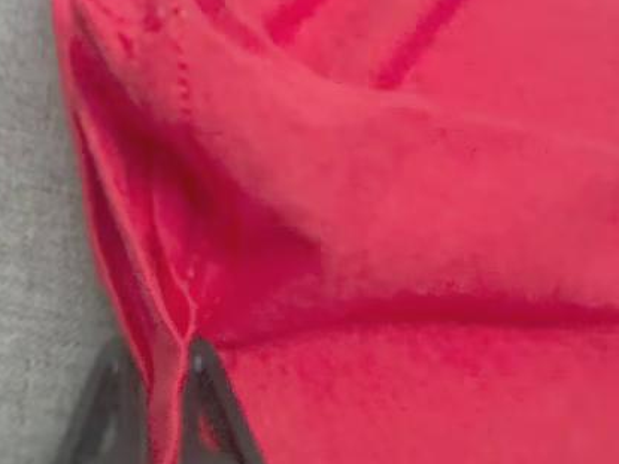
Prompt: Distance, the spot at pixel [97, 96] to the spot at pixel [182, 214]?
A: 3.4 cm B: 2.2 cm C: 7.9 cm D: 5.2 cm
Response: B

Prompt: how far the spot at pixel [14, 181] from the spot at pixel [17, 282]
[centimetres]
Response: 1.8 cm

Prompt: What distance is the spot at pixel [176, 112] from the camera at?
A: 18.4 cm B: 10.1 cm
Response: B

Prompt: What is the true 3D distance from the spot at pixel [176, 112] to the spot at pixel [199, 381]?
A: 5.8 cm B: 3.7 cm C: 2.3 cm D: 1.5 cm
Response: B

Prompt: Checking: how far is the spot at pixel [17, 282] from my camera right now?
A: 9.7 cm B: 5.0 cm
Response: A

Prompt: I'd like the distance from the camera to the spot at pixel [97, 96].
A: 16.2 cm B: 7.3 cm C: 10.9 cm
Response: C

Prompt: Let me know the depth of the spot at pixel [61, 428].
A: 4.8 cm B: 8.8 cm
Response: B

